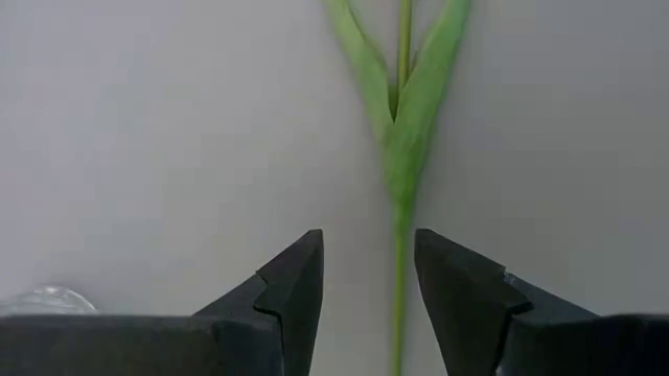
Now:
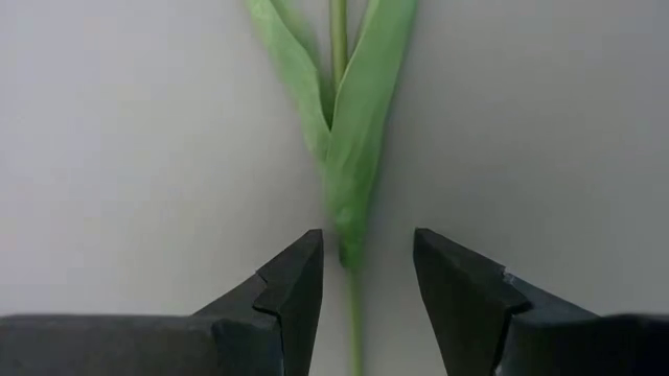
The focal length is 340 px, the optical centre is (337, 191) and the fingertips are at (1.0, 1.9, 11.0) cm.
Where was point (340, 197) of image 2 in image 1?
[396, 173]
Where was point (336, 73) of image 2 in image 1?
[400, 82]
